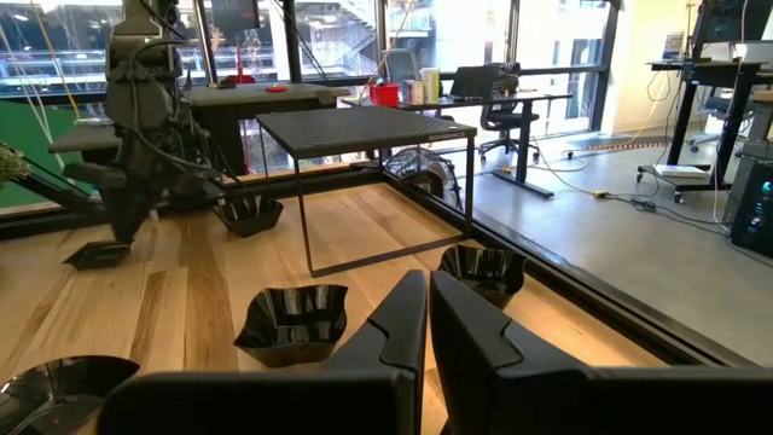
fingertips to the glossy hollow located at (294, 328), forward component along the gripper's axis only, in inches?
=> That'd be 8.0 in.
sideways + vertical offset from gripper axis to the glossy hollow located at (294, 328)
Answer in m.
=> You'd move 0.102 m to the left and 0.163 m down.
